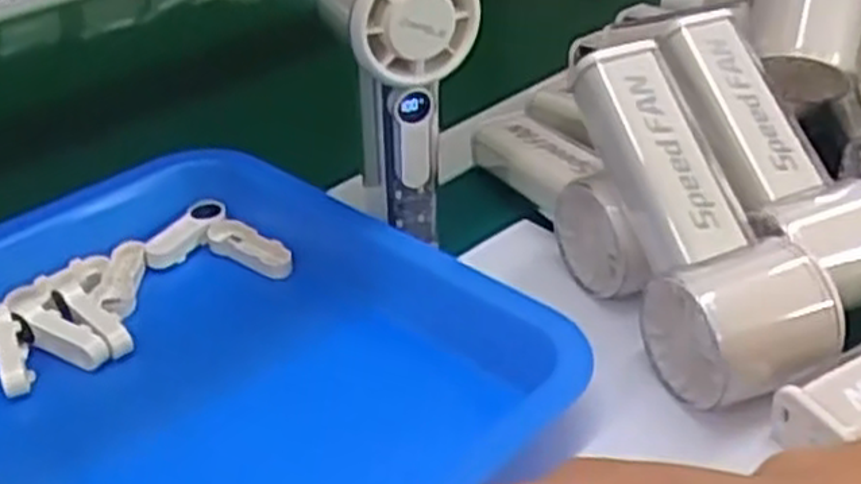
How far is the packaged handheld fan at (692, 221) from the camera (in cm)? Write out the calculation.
Edge pixels: (651, 38), (754, 398)
Actual size ≈ 15.6 cm
Size in pixels = √((754 − 651)² + (398 − 38)²) = 374 px
Focal length ≈ 970 px
Distance = focal length × actual size ÷ size in pixels = 970 × 15.6 ÷ 374 = 40.5 cm
